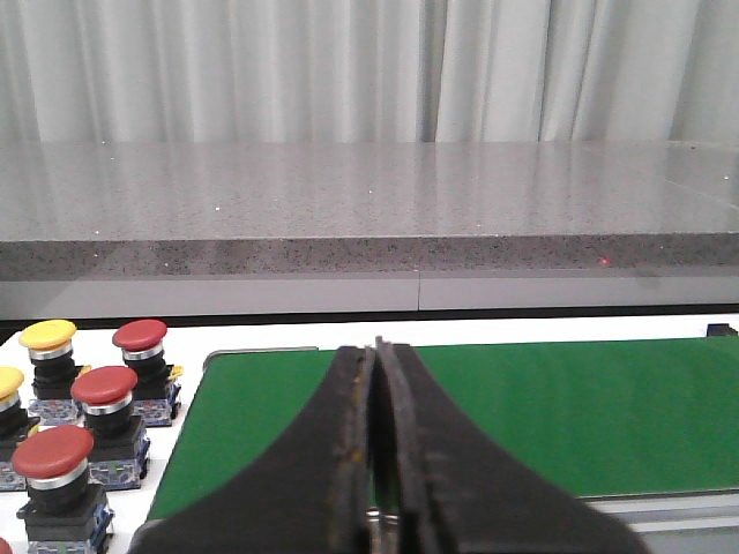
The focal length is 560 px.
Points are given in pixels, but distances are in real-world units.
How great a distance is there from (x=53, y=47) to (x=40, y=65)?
0.139 ft

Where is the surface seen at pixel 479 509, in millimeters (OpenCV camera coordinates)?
(12, 28, 62)

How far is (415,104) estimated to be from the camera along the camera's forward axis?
1146 mm

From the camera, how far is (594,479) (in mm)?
285

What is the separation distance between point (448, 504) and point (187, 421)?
0.988 feet

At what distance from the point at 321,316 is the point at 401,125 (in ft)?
2.144

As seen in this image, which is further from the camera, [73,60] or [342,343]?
[73,60]

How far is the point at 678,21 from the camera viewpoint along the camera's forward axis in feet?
3.638

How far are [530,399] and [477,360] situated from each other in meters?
0.052

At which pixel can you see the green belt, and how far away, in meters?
(554,404), 0.344 meters

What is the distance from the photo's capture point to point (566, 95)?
1.160 meters

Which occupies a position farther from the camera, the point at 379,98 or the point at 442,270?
the point at 379,98

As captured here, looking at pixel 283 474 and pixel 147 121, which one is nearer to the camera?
pixel 283 474

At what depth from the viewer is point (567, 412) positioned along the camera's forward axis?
0.337 metres

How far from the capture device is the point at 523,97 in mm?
1159

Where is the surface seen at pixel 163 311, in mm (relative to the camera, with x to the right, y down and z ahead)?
(-217, 63, 596)

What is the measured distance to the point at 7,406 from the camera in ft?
1.171

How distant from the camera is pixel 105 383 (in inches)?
14.02
